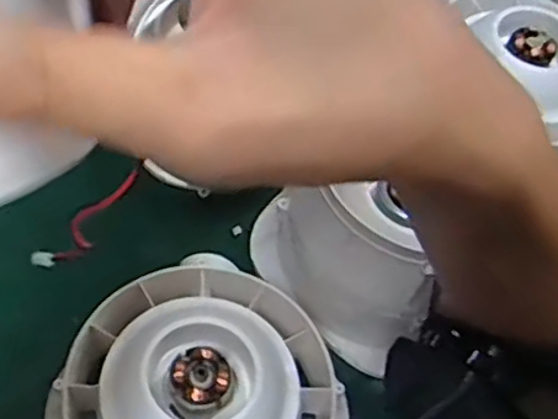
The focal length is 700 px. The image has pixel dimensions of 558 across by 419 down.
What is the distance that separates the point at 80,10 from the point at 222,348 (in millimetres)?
205

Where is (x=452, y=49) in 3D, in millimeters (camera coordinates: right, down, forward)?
(37, -34, 159)

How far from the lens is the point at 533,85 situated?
444 millimetres

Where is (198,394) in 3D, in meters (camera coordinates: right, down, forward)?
(-0.036, 0.083, 0.309)

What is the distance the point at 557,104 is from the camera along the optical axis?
444mm

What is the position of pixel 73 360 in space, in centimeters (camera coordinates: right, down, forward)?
(-9.9, 7.2, 32.7)

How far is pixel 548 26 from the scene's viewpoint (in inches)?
18.14

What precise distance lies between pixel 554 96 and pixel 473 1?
0.094 m

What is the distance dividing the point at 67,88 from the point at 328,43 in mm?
51

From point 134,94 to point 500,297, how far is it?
0.151m

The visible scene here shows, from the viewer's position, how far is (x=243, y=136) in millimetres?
137

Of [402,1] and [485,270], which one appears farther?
[485,270]

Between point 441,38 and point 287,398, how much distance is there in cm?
21.6

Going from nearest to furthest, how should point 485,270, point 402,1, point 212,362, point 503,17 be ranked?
point 402,1
point 485,270
point 212,362
point 503,17

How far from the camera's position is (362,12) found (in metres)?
0.146

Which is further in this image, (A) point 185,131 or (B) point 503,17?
(B) point 503,17

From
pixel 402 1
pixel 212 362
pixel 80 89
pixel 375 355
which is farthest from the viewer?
pixel 375 355

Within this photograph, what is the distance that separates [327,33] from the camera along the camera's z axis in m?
0.142

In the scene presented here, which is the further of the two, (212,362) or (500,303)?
(212,362)

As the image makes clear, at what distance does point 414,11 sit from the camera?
0.501 ft

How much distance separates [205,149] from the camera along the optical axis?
135 mm

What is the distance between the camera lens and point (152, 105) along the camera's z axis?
0.429 feet
